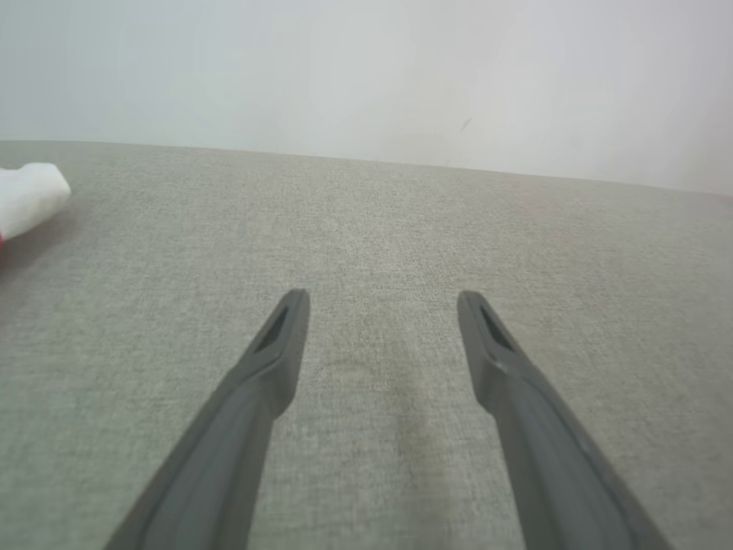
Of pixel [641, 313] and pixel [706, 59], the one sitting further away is pixel [706, 59].
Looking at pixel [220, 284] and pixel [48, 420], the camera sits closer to pixel [48, 420].
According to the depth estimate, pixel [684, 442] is 5.3in from the camera.
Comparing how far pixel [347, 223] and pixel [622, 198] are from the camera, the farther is pixel [622, 198].
